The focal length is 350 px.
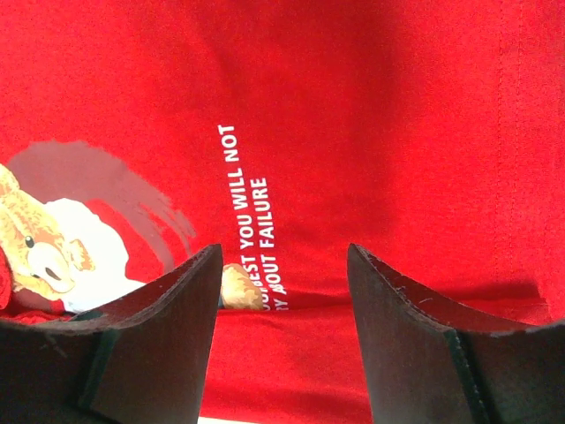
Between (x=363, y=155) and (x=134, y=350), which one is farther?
(x=363, y=155)

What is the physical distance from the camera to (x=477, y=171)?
0.154 meters

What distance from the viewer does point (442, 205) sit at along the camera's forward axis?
16.4cm

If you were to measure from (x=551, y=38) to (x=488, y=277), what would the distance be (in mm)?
106

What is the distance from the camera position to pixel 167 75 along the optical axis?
0.592 ft

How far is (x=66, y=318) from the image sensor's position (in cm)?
29.4

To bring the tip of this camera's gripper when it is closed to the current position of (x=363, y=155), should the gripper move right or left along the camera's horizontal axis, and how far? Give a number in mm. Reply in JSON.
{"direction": "right", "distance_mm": 38}

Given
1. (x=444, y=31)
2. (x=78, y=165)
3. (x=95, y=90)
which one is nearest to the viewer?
(x=444, y=31)

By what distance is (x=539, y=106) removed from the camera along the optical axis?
138 millimetres

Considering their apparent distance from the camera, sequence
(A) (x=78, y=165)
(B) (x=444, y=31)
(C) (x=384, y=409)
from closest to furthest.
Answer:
1. (C) (x=384, y=409)
2. (B) (x=444, y=31)
3. (A) (x=78, y=165)

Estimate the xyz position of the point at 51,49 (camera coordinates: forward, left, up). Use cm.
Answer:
(19.5, 13.4, 9.5)

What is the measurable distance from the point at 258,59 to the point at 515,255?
0.504 feet

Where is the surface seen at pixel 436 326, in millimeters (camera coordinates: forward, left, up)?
(63, -28, -21)

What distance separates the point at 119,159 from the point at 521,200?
0.218 m

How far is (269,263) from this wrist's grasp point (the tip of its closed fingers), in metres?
0.061

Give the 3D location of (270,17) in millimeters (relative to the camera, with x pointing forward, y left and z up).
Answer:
(154, 7, 89)

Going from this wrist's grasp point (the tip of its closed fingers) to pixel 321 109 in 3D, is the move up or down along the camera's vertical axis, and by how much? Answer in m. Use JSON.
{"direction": "up", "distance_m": 0.067}

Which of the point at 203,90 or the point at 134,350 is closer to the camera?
the point at 134,350

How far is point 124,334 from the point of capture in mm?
61

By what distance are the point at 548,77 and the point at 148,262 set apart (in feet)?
0.793

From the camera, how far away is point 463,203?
0.161 m

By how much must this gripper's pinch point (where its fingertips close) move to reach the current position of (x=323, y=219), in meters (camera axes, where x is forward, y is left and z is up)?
(0.037, -0.021, 0.014)

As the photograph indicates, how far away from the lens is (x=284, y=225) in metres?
0.195

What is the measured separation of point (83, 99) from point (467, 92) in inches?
8.06

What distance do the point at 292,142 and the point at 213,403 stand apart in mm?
216

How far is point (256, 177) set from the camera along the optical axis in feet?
0.621

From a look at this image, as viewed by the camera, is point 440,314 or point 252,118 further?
point 252,118
